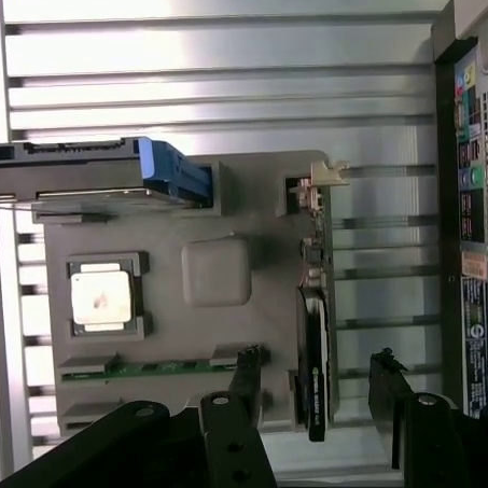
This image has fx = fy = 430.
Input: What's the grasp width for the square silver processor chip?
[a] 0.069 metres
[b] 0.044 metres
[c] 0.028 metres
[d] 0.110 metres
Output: [b] 0.044 metres
